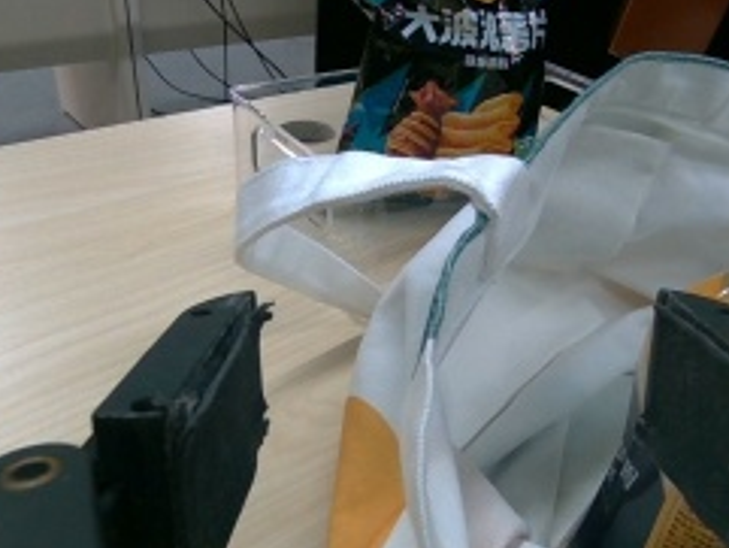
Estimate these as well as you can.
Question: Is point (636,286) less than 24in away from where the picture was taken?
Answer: yes

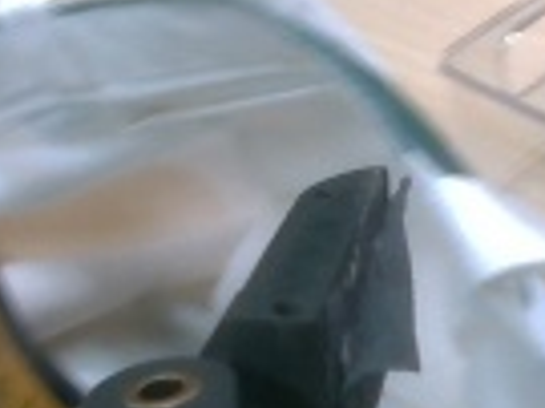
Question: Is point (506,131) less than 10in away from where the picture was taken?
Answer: no

